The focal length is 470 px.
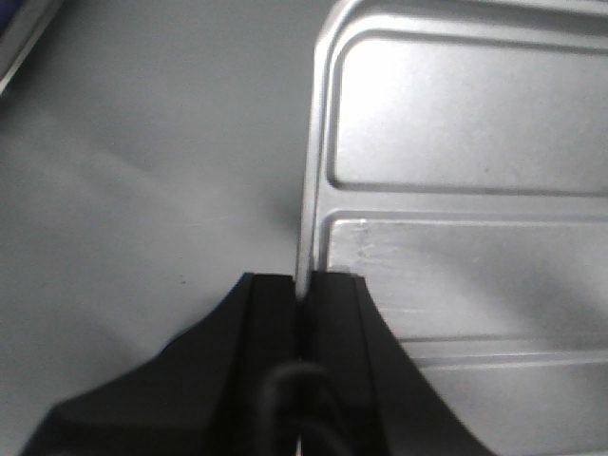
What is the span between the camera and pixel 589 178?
0.142 metres

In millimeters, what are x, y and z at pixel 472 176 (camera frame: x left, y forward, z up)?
(-52, 135, 9)

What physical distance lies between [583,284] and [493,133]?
0.199ft

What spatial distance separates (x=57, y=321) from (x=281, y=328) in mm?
981

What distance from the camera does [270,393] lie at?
7.8cm

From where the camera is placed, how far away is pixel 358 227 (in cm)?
13.4

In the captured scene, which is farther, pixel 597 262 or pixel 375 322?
pixel 597 262

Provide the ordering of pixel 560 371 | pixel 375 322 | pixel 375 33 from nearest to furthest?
pixel 375 322 < pixel 375 33 < pixel 560 371

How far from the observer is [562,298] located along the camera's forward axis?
149 millimetres

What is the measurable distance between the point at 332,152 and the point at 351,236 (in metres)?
0.025

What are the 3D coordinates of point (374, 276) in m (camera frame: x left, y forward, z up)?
(-0.024, 0.139, -0.021)

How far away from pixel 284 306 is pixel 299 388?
0.023 m

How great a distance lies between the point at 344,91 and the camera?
12.7cm

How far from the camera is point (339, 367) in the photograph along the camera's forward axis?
78 mm

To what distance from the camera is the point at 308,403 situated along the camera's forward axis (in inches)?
3.13

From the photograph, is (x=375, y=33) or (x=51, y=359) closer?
(x=375, y=33)

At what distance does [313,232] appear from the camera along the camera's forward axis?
127 mm
